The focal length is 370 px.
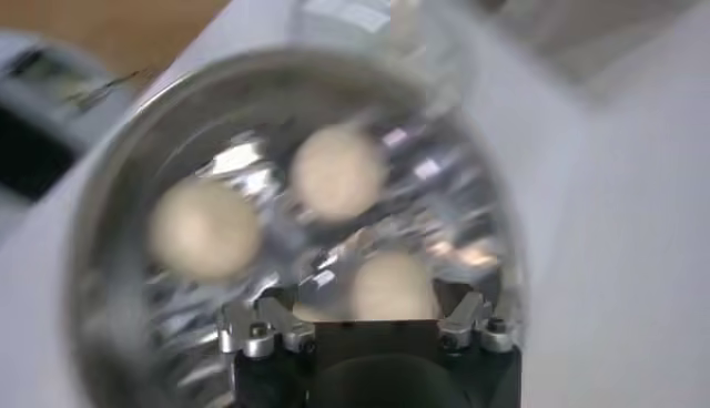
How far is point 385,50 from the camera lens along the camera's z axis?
19.76 inches

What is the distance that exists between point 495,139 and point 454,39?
6.26 inches

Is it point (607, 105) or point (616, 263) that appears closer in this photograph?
point (616, 263)

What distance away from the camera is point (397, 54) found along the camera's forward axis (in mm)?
506

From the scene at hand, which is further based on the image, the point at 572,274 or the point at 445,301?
the point at 572,274

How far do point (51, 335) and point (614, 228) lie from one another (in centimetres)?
71.5

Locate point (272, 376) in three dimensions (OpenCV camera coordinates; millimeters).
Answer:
(-30, 59, 130)

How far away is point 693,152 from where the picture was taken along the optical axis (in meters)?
0.596

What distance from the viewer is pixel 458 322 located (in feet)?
0.512

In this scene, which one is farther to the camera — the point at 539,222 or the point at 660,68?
the point at 660,68

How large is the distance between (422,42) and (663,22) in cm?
49.9

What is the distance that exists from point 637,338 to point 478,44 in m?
0.473

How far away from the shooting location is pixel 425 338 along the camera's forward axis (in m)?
0.150

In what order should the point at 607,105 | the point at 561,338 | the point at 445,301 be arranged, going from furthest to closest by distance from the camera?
the point at 607,105, the point at 561,338, the point at 445,301

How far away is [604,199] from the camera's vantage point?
554 mm

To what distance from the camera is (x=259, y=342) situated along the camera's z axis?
13.9 centimetres

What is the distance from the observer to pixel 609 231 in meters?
0.539

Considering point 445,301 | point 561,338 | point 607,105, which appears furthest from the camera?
point 607,105

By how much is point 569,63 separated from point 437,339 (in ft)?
2.013

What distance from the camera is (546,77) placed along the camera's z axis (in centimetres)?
58.2

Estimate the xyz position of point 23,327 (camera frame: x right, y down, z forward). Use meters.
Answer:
(-0.330, 0.115, 0.358)

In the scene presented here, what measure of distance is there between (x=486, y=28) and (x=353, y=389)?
23.15 inches

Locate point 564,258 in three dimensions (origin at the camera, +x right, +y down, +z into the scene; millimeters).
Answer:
(296, 69, 520)
